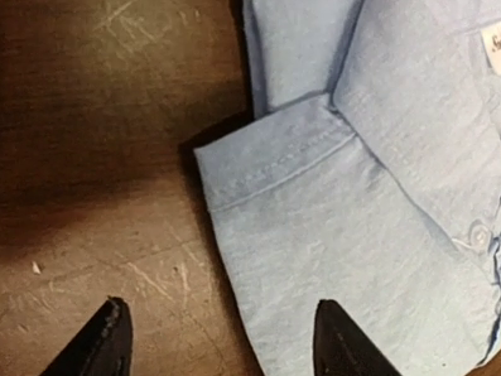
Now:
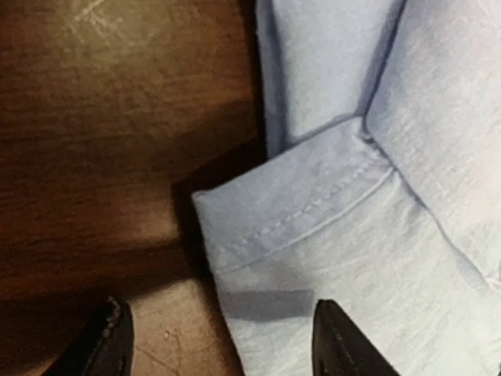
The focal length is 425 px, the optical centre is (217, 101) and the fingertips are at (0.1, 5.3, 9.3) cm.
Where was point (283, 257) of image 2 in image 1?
[264, 199]
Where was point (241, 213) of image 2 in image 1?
[230, 163]
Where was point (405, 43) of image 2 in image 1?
[361, 34]
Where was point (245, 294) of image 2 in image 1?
[235, 230]
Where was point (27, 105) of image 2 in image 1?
[73, 80]
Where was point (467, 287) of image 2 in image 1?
[439, 249]
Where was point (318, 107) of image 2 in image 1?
[291, 84]
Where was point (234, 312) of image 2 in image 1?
[227, 247]
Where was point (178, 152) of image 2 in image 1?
[185, 117]
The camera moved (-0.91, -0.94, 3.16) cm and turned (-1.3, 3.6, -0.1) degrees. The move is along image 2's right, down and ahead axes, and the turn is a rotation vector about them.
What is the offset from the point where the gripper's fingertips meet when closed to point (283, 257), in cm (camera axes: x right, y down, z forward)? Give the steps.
In image 1: (264, 199)
Lens distortion: small
Corrected for the turn = (264, 199) rotated by (1.3, -3.6, 0.1) degrees = (237, 188)
Parallax in y = 188 - 257 = -69 px
Pixels from centre = 188 - 101 = 87 px
Depth = (focal length * move down - pixels from centre * move ahead) / parallax = (425 * (-0.94) - 87 * 3.16) / (-69) = (-399.5 - 274.92) / (-69) = -674.42 / (-69) = 9.8 cm
Right of the camera ~ 1.6 cm
Down from the camera ~ 3.8 cm
Offset = (right, down, depth) - fingertips = (1.6, 3.8, 9.8) - (0.1, 5.3, 9.3) = (1.5, -1.5, 0.5) cm
Between the fingers? maybe
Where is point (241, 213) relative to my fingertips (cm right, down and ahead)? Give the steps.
In image 1: (230, 163)
Lens distortion: small
Corrected for the turn = (230, 163) rotated by (1.3, -3.6, 0.1) degrees = (203, 153)
Parallax in y = 153 - 213 = -60 px
Pixels from centre = 153 - 101 = 52 px
Depth = (focal length * move down - pixels from centre * move ahead) / parallax = (425 * (-0.94) - 52 * 3.16) / (-60) = (-399.5 - 164.32) / (-60) = -563.82 / (-60) = 9.4 cm
Right of the camera = (x - centre x) * depth / focal length = (241 - 217) * 9.4 / 425 = 0.5 cm
Down from the camera = (y - centre y) * depth / focal length = (213 - 101) * 9.4 / 425 = 2.5 cm
Offset = (right, down, depth) - fingertips = (0.5, 2.5, 9.4) - (0.1, 5.3, 9.3) = (0.4, -2.8, 0.1) cm
Between the fingers? no
